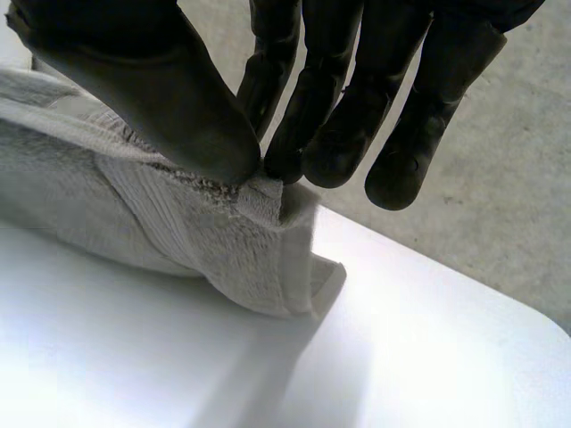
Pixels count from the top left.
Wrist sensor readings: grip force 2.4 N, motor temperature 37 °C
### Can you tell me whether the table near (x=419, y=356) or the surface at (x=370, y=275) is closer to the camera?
It looks like the table near (x=419, y=356) is nearer.

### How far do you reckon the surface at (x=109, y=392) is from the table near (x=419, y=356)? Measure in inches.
That's roughly 11.5in.

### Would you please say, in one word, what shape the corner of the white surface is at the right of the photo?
Rounded

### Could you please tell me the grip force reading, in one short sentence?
The grip force reading is 2.4 N.

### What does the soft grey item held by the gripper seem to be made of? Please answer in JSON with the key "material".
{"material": "fabric"}

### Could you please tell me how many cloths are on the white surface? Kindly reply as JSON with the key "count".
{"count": 1}

